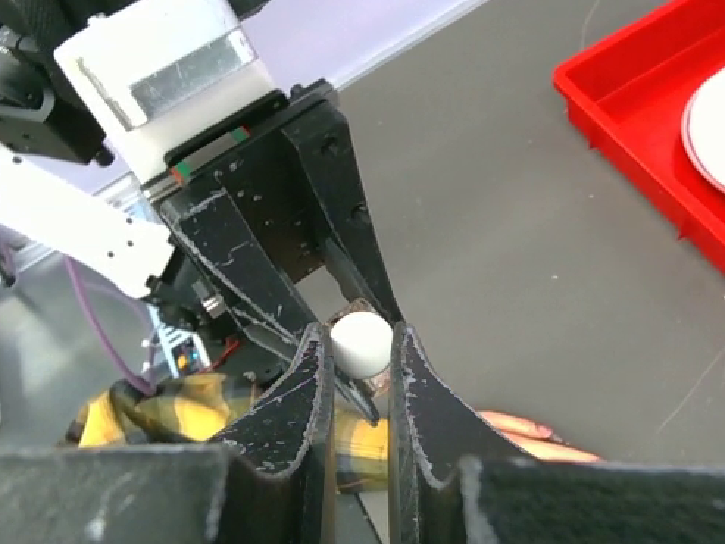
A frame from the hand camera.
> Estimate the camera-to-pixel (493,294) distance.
about 60.8 cm
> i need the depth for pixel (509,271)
about 61.6 cm
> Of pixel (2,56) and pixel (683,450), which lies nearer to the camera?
pixel (2,56)
